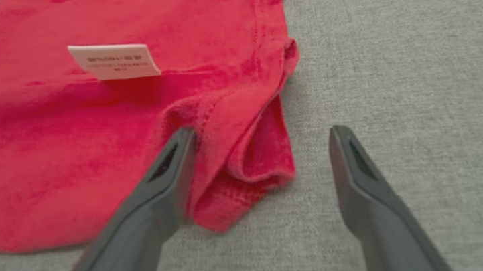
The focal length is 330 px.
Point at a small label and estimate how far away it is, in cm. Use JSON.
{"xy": [116, 62], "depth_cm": 12.8}
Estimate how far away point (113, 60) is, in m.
0.126
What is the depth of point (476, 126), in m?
0.122
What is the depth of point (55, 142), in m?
0.141
